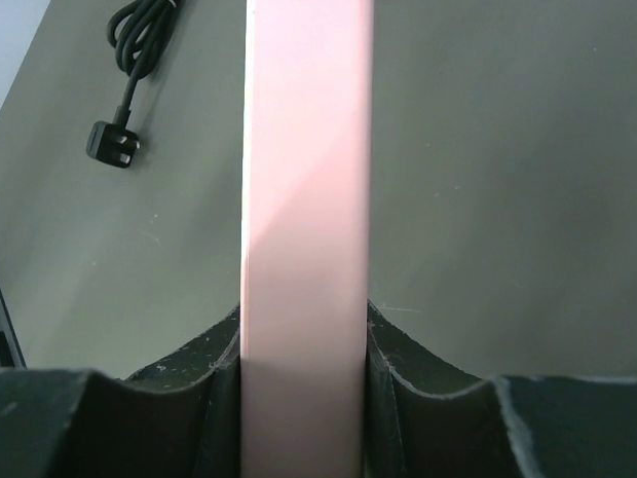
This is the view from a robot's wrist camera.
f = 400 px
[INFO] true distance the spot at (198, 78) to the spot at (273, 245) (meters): 0.30
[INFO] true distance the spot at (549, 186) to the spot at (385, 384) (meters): 0.15
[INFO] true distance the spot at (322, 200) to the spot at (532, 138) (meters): 0.15
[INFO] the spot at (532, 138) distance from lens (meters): 0.19
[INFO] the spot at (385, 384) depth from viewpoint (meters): 0.08
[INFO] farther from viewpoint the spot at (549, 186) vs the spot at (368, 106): spot at (549, 186)
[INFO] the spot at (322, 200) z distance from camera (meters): 0.08
